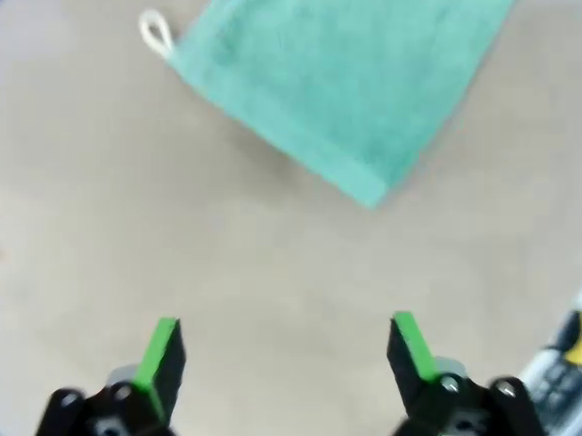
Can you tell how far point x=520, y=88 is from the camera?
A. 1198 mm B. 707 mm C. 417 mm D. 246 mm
D
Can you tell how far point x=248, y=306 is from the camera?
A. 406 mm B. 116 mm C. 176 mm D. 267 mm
D
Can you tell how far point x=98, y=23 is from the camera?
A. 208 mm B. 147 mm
A
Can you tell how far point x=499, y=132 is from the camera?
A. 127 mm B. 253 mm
B
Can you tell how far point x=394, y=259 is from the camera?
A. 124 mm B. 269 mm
B
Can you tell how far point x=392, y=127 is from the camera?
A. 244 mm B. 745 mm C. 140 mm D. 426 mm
A
